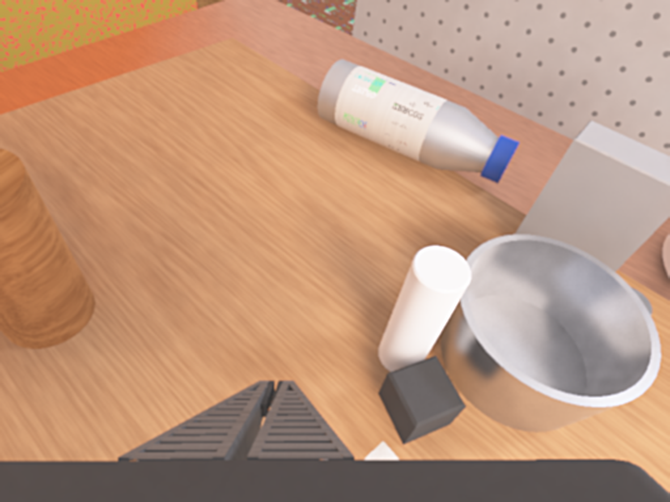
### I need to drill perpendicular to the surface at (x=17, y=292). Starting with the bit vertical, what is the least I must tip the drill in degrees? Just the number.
90

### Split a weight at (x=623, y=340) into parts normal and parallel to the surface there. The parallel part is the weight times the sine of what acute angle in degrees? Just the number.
84

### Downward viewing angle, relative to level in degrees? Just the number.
50

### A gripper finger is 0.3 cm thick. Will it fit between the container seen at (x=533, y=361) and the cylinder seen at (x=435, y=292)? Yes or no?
yes

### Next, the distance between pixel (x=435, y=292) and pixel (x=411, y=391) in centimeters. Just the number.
4.9

